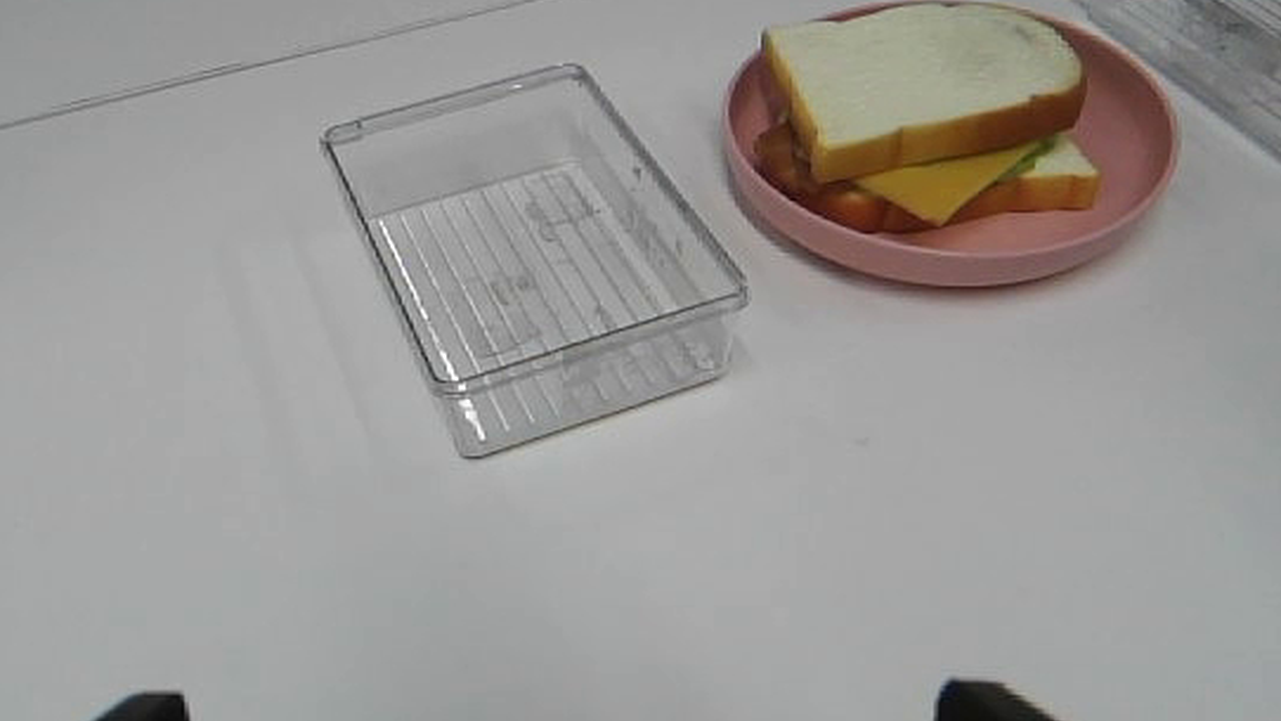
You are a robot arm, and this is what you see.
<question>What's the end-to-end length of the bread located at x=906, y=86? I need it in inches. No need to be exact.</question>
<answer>about 5 inches</answer>
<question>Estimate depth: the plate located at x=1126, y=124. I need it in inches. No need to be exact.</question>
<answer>about 22 inches</answer>
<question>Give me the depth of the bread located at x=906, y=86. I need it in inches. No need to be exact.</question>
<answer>about 21 inches</answer>
